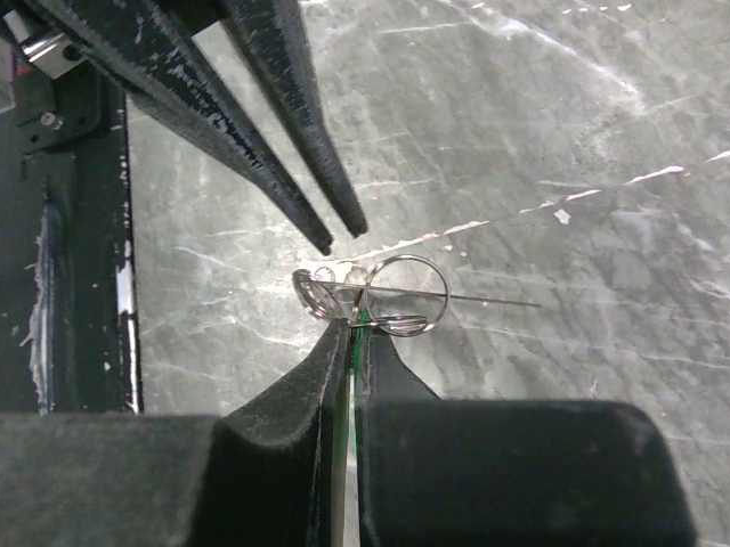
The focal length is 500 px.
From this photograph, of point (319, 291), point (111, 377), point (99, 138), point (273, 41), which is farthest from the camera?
point (99, 138)

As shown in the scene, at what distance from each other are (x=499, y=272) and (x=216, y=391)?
169 millimetres

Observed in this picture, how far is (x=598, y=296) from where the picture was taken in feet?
0.780

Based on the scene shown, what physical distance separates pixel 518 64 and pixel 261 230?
0.583 feet

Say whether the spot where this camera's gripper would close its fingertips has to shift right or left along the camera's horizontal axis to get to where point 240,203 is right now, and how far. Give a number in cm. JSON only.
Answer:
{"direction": "left", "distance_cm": 7.6}

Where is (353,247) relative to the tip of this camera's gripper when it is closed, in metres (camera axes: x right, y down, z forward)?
(-0.005, -0.032, 0.130)

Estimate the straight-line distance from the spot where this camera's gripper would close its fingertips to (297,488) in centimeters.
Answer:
9.8

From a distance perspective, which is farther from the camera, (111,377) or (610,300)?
(111,377)

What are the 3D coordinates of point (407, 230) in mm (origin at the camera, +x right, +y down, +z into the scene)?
(24, -24, 273)

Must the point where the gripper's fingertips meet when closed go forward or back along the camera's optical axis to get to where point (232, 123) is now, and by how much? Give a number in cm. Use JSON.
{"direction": "back", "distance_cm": 4.4}

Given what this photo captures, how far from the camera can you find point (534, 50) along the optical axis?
0.278 meters

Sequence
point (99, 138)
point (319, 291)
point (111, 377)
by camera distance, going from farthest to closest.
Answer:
point (99, 138) → point (111, 377) → point (319, 291)

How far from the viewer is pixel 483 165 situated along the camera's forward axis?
0.886 ft

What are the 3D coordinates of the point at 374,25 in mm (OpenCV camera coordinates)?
(6, -158, 313)

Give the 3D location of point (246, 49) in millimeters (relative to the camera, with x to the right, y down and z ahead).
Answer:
(-24, -45, 99)

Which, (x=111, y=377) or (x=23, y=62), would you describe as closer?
(x=111, y=377)

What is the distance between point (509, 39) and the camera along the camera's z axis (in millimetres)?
284

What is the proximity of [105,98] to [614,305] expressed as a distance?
1.171ft

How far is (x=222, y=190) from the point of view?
1.028ft

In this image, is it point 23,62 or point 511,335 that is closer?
point 511,335

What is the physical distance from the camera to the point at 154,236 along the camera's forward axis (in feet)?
1.048

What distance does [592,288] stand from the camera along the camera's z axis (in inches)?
9.43

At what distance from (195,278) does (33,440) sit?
0.281 m

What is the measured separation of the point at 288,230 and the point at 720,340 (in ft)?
0.745

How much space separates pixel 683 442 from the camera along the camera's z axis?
21.4 cm

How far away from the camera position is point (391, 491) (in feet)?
0.100

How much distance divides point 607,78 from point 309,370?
0.818ft
